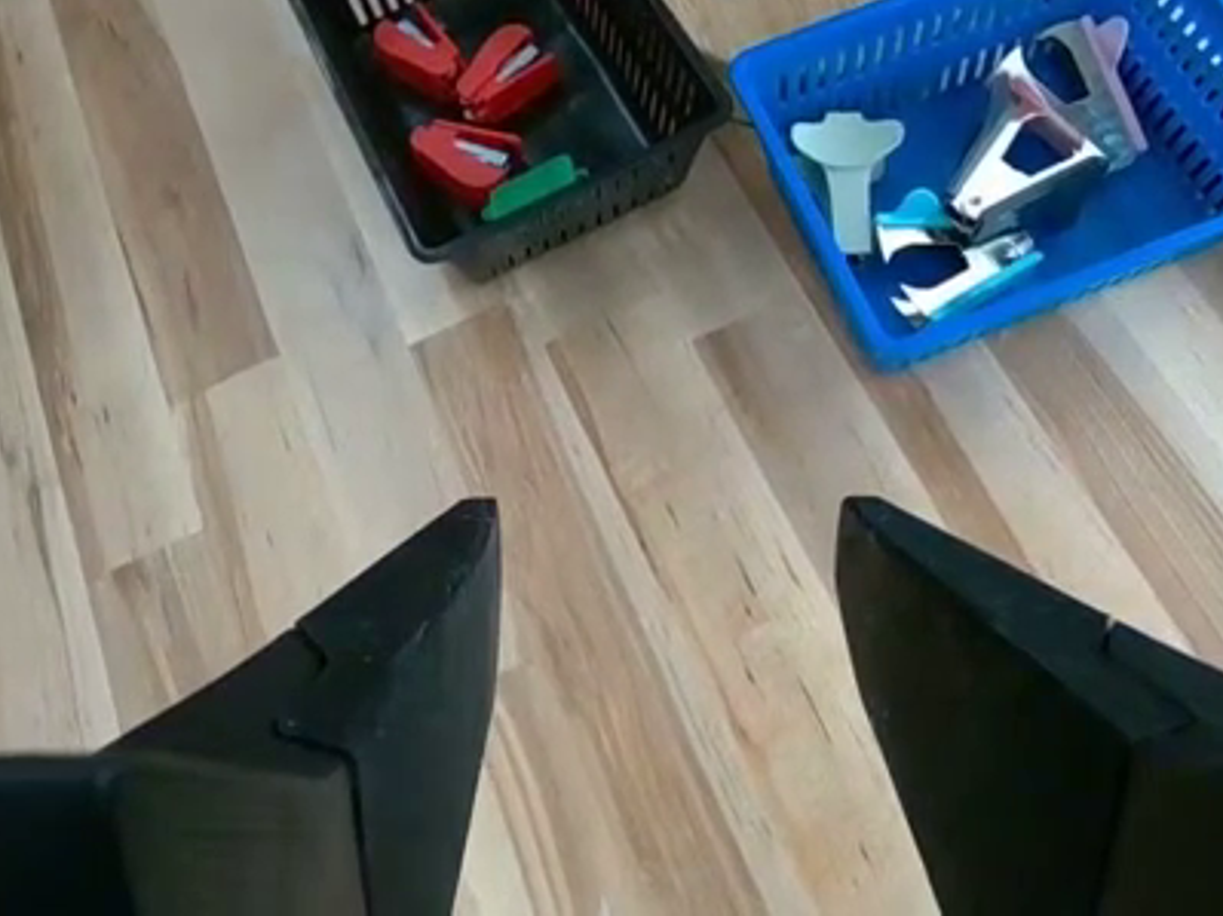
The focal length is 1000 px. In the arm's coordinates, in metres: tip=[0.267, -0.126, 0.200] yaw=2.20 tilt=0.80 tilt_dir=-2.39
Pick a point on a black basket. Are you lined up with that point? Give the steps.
Black basket: pixel (507, 75)
Going straight down, the gripper lands at: (713, 718)
Offset right in the picture: about -0.065 m
Offset up in the picture: about 0.228 m
Picture right, in the arm's axes = (cos(yaw), sin(yaw)) = (cos(2.20), sin(2.20)) = (-0.589, 0.808)
Picture up, in the arm's axes = (-sin(yaw), cos(yaw)) = (-0.808, -0.589)
Move = offset right * picture right + offset up * picture up = -0.065 * (-0.589, 0.808) + 0.228 * (-0.808, -0.589) = (-0.146, -0.187) m
Target = tip + move = (0.267, -0.126) + (-0.146, -0.187) = (0.121, -0.313) m
Length of the move = sqrt((-0.146)^2 + (-0.187)^2) = 0.237 m
Lined up (within 0.02 m)? 0.237 >= 0.02, so no
